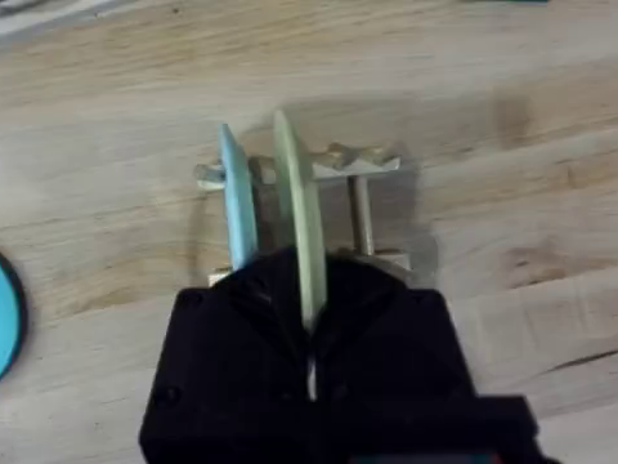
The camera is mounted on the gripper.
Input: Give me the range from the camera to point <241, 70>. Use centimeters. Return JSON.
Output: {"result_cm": 30.1}
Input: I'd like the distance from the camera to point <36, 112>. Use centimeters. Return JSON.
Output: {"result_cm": 29.9}
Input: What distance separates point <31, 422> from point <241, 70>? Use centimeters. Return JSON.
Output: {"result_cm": 26.8}
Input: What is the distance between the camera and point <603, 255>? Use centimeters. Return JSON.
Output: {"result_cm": 31.6}
